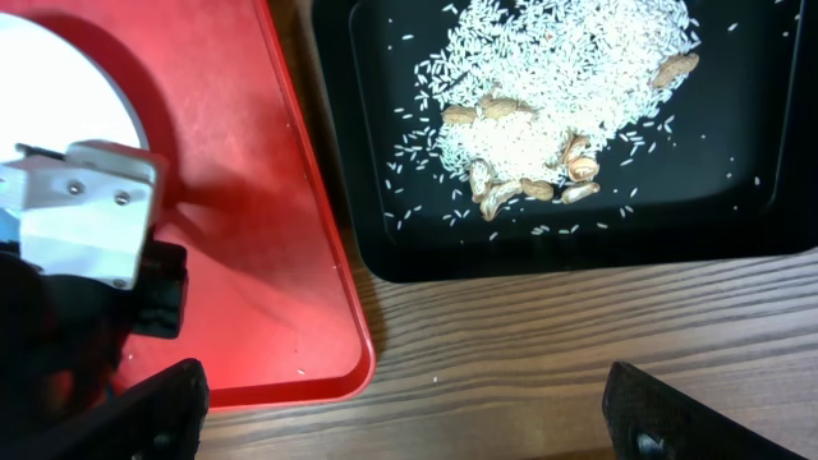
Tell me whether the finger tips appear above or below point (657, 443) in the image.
above
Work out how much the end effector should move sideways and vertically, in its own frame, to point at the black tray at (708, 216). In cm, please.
right by 19.2 / down by 3.0
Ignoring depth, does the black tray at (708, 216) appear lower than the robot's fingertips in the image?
no
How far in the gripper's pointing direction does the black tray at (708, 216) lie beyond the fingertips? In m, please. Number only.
0.171
